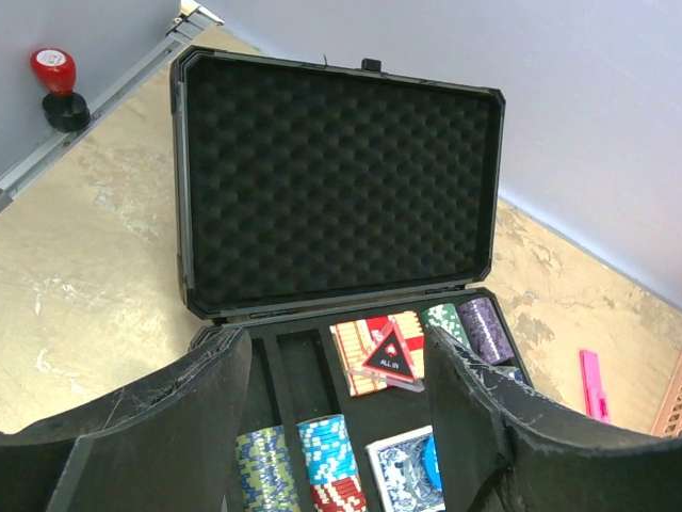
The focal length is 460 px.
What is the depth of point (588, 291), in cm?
68.4
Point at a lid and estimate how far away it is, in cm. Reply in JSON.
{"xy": [338, 160], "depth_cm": 43.1}
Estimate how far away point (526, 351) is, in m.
0.576
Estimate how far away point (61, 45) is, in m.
0.450
